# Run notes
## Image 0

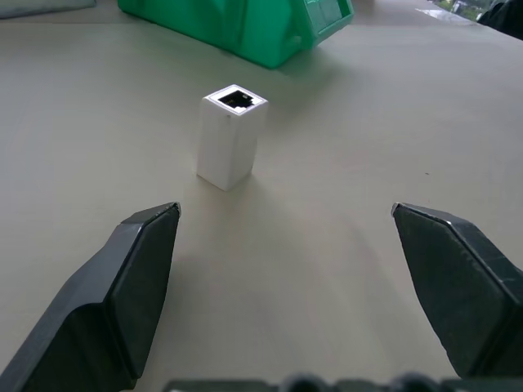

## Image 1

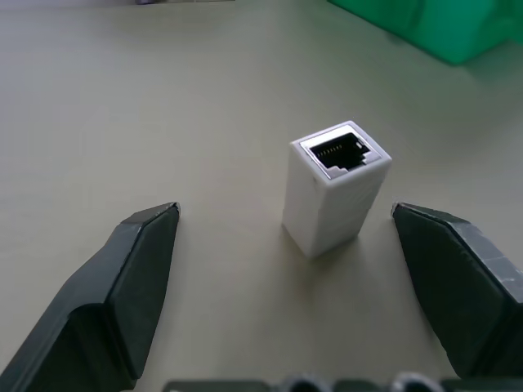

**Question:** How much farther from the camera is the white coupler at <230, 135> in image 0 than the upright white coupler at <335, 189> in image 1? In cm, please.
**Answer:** 3.9 centimeters.

